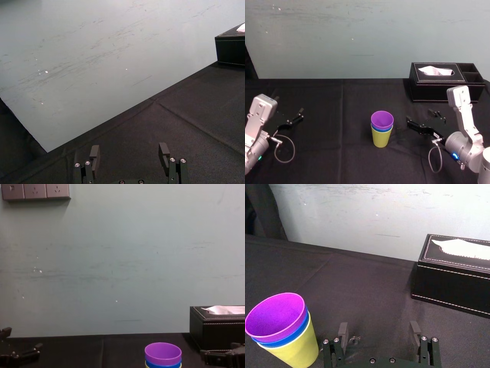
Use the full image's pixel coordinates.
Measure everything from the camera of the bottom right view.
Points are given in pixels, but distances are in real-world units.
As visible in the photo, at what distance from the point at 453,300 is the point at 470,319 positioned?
0.045m

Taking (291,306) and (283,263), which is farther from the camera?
(283,263)

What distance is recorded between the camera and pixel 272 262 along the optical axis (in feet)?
1.526

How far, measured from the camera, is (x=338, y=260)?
1.493 feet

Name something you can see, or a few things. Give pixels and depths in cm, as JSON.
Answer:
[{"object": "black tissue box", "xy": [455, 276], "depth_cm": 25.2}]

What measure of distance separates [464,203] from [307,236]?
811 millimetres

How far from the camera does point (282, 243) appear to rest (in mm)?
572

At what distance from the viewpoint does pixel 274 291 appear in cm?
35.8

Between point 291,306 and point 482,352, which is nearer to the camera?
point 291,306

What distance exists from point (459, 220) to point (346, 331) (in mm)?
597

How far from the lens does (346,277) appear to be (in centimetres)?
39.1

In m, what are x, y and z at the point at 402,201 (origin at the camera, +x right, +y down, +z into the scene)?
(0.131, -0.304, 0.595)

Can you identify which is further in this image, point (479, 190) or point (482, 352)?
point (479, 190)

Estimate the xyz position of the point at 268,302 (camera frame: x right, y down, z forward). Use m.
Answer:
(-0.127, 0.030, 0.189)

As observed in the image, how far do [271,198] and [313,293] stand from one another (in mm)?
644

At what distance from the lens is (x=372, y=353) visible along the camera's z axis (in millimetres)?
235

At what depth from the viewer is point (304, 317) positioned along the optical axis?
177mm

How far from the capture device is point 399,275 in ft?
1.270
